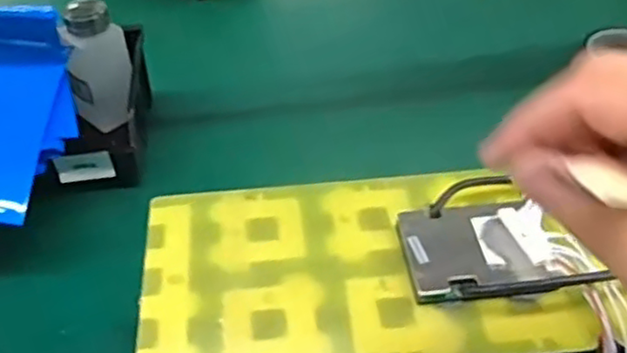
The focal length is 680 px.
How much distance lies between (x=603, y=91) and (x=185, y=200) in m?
0.27

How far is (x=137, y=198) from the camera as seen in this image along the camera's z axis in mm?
647

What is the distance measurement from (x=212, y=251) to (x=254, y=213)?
1.53 inches

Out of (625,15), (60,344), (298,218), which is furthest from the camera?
(625,15)

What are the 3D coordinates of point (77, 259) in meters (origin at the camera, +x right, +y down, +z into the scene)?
(-0.206, 0.072, 0.589)

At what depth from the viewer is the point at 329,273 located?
388mm

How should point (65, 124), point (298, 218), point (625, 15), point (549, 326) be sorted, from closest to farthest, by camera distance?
point (549, 326) → point (298, 218) → point (65, 124) → point (625, 15)

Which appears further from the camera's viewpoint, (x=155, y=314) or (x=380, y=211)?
(x=380, y=211)

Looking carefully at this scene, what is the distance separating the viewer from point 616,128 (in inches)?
8.79

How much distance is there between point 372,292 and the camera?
1.239ft

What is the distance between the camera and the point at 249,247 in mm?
403

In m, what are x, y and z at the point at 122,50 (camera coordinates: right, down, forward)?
(-0.183, -0.120, 0.647)

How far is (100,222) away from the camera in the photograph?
618 mm

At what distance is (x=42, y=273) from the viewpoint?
56.9 cm

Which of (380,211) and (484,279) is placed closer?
(484,279)

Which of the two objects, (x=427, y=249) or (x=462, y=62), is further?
(x=462, y=62)

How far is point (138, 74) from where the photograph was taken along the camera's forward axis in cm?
68.5

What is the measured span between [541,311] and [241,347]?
16.0 centimetres

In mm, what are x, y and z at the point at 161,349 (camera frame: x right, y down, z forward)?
(-79, 90, 351)

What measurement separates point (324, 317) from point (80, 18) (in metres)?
0.40

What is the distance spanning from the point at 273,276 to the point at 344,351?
6.2 centimetres

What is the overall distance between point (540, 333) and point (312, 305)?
0.12m

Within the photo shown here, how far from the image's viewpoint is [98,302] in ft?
1.78
